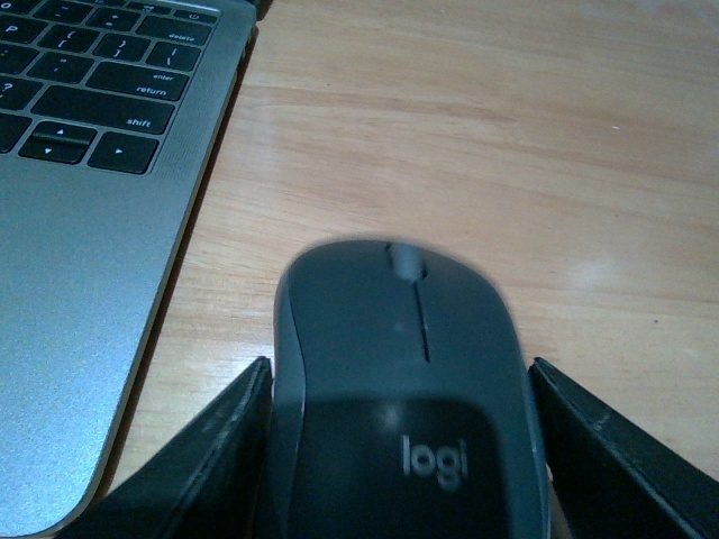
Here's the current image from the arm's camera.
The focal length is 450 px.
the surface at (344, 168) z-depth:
0.165 m
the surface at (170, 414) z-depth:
0.103 m
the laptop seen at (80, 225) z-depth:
0.117 m
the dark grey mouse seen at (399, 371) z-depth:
0.085 m
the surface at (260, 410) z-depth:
0.091 m
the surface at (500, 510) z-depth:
0.074 m
